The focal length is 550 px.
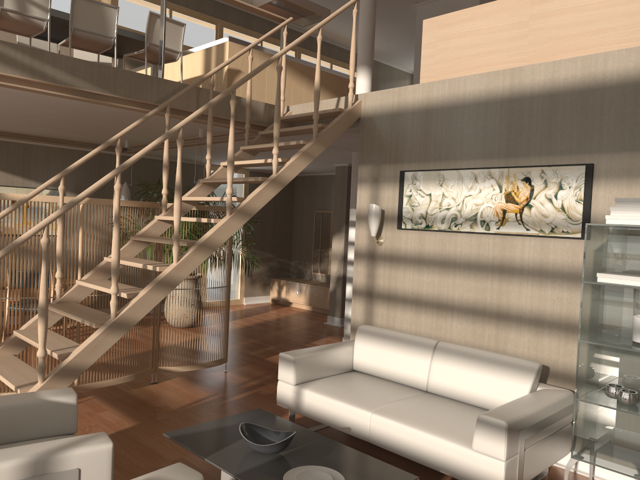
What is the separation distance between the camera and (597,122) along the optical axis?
3.55 m

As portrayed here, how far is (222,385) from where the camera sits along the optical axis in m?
5.06

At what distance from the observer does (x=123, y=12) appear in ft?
26.2

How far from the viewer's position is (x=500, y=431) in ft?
9.21

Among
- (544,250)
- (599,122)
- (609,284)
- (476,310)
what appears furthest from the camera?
(476,310)

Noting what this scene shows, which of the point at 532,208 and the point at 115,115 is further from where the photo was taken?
the point at 115,115

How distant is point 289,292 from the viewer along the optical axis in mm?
9761

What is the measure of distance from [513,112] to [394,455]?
2.52m

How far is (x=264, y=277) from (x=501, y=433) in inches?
299

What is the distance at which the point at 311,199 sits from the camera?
1020 cm

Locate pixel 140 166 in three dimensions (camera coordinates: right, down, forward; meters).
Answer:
(-2.70, -1.10, 8.33)

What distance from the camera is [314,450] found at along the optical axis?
300 cm

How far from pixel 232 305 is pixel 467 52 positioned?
21.1 ft

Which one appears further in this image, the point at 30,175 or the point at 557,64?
the point at 30,175

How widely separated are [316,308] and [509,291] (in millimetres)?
5688

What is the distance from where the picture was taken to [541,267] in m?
3.79

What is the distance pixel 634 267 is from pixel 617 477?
4.44 feet

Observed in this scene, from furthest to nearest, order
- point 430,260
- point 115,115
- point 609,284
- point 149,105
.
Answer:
point 115,115 → point 149,105 → point 430,260 → point 609,284

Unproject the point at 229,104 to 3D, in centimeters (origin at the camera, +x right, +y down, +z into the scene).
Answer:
(-86, -128, 524)

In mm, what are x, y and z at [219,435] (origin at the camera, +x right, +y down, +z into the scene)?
(-571, 1112, 3156)

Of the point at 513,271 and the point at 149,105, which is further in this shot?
the point at 149,105

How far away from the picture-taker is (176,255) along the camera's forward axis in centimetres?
375

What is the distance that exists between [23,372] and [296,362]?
1.76m
